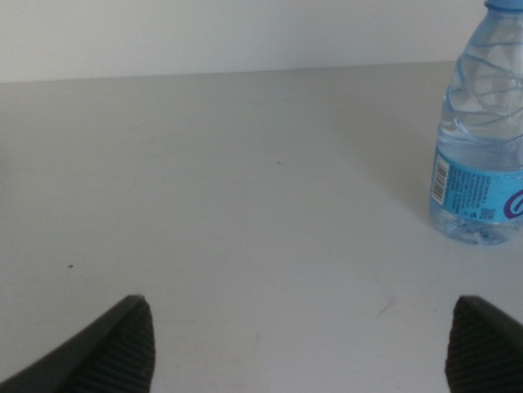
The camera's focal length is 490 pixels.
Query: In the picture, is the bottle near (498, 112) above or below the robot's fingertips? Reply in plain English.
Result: The bottle near (498, 112) appears above the robot's fingertips in the picture.
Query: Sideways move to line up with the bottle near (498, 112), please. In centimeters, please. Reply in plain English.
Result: Laterally, the bottle near (498, 112) lies away from the gripper tips by 11.8 centimeters to the right.
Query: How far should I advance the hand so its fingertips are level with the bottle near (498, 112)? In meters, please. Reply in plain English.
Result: The forward offset of the bottle near (498, 112) from the gripper's fingertips along the tool axis is 0.179 meters.
